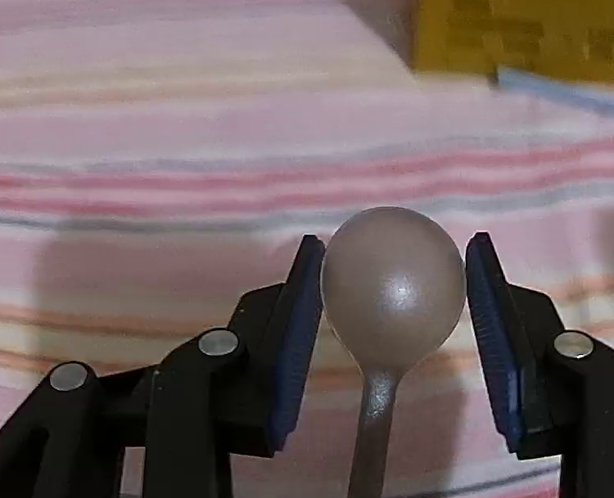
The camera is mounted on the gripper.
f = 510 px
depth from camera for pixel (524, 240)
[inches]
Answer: 7.2 inches
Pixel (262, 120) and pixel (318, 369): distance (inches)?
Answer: 4.5 inches
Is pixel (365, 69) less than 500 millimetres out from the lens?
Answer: yes
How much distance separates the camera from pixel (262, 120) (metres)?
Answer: 0.224 metres
